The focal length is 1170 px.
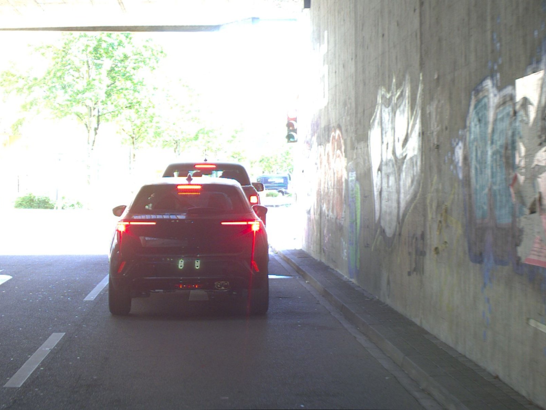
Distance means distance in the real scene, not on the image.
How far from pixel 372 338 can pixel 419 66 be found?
8.93 feet

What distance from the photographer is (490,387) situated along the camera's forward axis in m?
8.13

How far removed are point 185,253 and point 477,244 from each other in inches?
164

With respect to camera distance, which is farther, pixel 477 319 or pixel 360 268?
pixel 360 268

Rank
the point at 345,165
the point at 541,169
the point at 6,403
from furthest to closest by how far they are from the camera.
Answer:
the point at 345,165, the point at 6,403, the point at 541,169

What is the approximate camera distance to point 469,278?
9427mm

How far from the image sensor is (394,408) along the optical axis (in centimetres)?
791

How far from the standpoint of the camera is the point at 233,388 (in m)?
8.65

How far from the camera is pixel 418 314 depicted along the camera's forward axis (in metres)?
11.8

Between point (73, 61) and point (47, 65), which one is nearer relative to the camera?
point (73, 61)

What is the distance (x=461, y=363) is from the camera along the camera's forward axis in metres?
9.19

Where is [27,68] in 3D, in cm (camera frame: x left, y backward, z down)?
(1333, -6366, -736)

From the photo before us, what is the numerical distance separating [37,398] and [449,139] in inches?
166

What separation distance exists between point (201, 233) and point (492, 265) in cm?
466

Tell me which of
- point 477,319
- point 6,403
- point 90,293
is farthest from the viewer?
point 90,293

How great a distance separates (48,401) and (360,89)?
8956 millimetres

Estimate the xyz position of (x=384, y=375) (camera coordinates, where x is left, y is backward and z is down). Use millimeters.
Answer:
(-879, -9188, 1329)

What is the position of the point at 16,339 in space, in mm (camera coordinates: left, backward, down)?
(2435, -11126, 1263)

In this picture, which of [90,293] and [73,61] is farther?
[73,61]

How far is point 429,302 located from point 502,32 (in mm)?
3529

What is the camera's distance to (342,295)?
1466cm

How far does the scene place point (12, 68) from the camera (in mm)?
69426

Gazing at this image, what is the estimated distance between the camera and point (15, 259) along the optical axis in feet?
71.7
